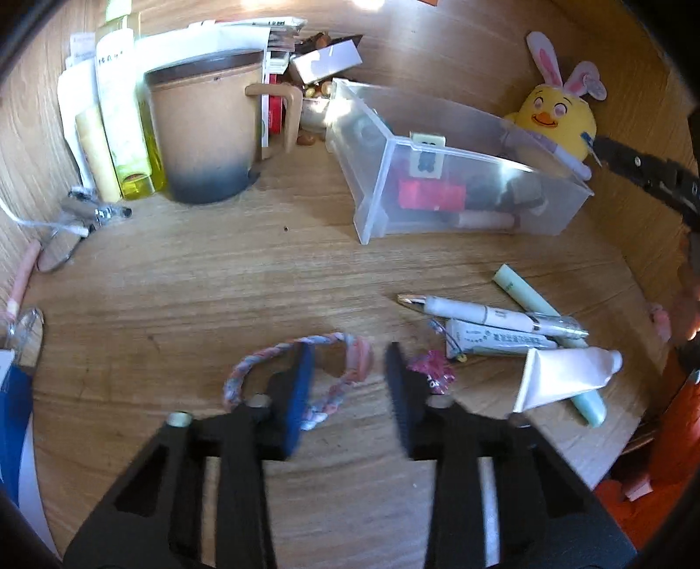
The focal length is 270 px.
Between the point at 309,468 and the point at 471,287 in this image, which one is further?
the point at 471,287

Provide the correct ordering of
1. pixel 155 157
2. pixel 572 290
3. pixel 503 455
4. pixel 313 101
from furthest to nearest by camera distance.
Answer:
pixel 313 101, pixel 572 290, pixel 155 157, pixel 503 455

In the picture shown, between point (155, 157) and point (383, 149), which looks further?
point (155, 157)

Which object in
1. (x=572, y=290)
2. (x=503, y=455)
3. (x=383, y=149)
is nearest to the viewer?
(x=503, y=455)

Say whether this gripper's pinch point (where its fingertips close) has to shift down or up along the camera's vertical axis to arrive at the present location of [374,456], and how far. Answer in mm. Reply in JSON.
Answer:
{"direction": "down", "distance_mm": 44}

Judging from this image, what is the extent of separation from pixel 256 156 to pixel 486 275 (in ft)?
0.648

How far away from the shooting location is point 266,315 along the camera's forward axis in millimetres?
139

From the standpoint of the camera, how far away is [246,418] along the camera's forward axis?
0.221ft

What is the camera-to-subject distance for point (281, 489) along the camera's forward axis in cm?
8.8

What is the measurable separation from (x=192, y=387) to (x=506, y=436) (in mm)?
133

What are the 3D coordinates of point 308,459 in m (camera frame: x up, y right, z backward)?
(-0.077, -0.018, -0.099)

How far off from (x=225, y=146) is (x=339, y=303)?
0.131 m

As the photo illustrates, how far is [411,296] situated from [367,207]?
61 millimetres

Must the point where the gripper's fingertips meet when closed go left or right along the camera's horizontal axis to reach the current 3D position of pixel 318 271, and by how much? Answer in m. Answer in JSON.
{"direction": "left", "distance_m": 0.019}

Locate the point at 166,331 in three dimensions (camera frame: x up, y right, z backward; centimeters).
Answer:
(-2.7, -10.1, -12.2)

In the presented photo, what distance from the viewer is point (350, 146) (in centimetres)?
18.7

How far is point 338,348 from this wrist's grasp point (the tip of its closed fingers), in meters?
0.007

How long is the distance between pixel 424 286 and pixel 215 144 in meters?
0.168

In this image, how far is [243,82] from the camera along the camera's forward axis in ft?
0.408

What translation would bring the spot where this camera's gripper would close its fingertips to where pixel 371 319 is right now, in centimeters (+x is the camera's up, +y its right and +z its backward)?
(1.5, 1.2, -1.7)

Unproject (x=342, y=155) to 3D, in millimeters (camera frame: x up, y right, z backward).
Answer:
(108, -6, -210)

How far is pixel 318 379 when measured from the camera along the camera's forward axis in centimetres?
12.3

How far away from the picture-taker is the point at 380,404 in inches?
4.70

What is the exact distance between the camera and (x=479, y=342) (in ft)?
0.443

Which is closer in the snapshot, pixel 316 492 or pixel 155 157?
pixel 316 492

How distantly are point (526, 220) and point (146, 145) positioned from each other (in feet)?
1.138

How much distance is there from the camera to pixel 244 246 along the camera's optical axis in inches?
6.53
